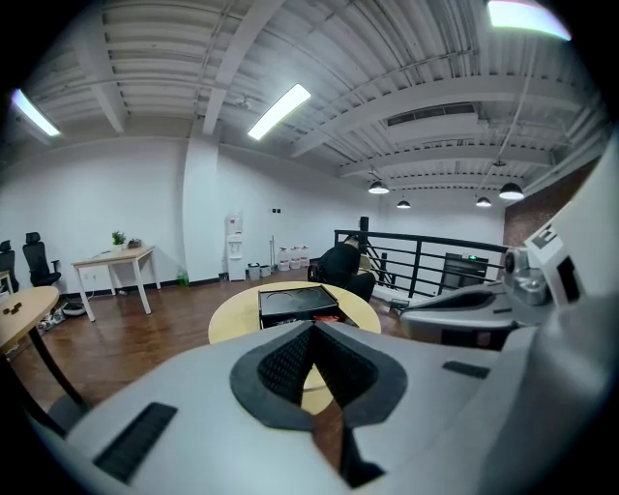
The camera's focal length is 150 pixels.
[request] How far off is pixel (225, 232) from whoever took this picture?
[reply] It's 98.6 in away.
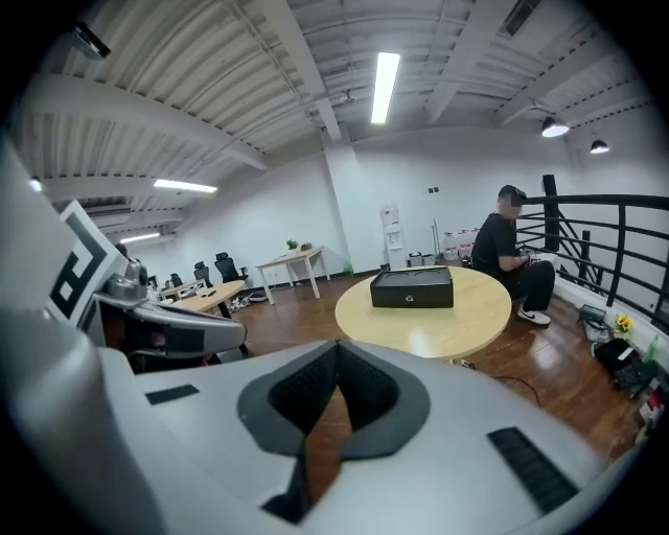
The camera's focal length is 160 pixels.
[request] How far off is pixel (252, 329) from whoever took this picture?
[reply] It's 76.6 in away.
